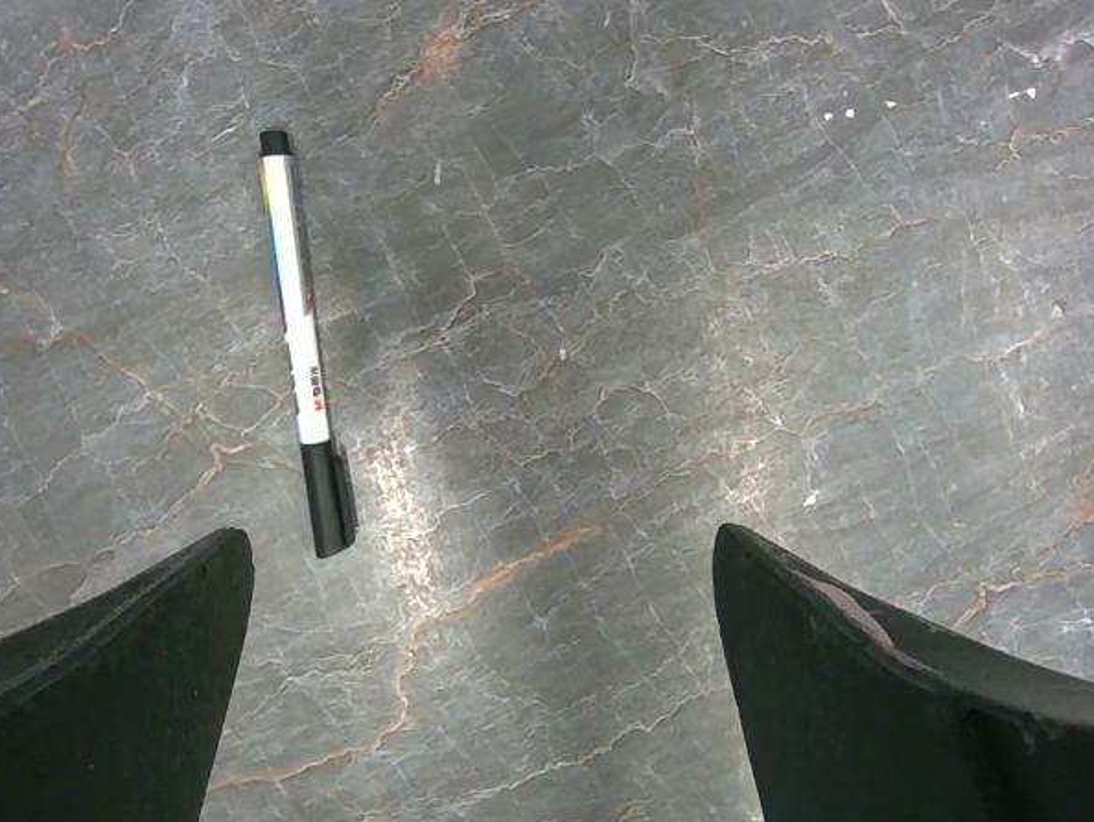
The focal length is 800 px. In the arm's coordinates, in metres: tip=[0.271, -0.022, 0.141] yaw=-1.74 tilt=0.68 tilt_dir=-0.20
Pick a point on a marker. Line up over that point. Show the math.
Marker: pixel (328, 483)
Going straight down, the gripper lands at: (472, 423)
Offset right in the picture ~ -0.050 m
Offset up in the picture ~ -0.019 m
Picture right, in the arm's axes = (cos(yaw), sin(yaw)) = (cos(-1.74), sin(-1.74)) = (-0.168, -0.986)
Picture up, in the arm's axes = (-sin(yaw), cos(yaw)) = (0.986, -0.168)
Move = offset right * picture right + offset up * picture up = -0.050 * (-0.168, -0.986) + (-0.019) * (0.986, -0.168) = (-0.010, 0.052) m
Target = tip + move = (0.271, -0.022) + (-0.010, 0.052) = (0.261, 0.030) m
Length of the move = sqrt((-0.010)**2 + 0.052**2) = 0.053 m
Lined up already (within 0.02 m)? 0.053 >= 0.02, so no
